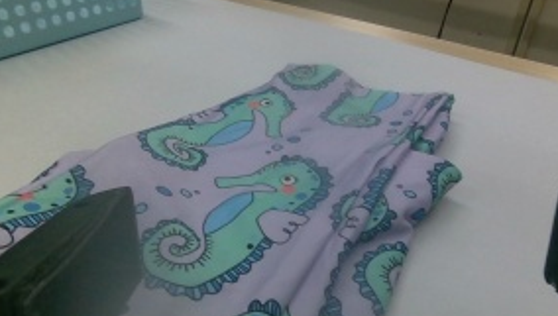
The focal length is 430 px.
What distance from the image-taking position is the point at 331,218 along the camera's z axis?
0.200 m

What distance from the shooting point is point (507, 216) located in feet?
0.760

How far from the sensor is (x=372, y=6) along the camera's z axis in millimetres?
1536

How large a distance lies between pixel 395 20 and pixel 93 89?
1.355m

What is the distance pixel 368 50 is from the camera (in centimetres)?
43.3

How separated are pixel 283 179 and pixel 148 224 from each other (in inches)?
3.11

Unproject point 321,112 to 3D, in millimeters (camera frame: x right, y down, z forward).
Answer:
(31, -33, 312)

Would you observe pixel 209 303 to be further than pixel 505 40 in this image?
No

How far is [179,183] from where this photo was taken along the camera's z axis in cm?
22.7

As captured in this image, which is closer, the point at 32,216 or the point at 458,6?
the point at 32,216

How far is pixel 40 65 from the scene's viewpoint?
397 millimetres

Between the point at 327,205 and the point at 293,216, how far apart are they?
0.059 ft

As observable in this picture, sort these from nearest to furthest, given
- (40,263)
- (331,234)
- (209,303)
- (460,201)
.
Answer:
(40,263) < (209,303) < (331,234) < (460,201)

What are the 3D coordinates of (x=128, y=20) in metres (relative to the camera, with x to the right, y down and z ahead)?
(-0.168, -0.154, 0.495)

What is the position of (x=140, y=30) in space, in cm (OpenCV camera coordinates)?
(-14.9, -13.8, 47.6)

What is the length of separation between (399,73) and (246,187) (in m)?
0.224

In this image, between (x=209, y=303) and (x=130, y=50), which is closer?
(x=209, y=303)

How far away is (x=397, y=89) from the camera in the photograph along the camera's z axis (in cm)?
36.2

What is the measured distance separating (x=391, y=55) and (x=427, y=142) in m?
0.182

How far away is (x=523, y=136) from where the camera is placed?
302 mm

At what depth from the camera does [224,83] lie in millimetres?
370

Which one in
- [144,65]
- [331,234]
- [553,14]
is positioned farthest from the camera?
[553,14]

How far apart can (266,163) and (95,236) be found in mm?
180
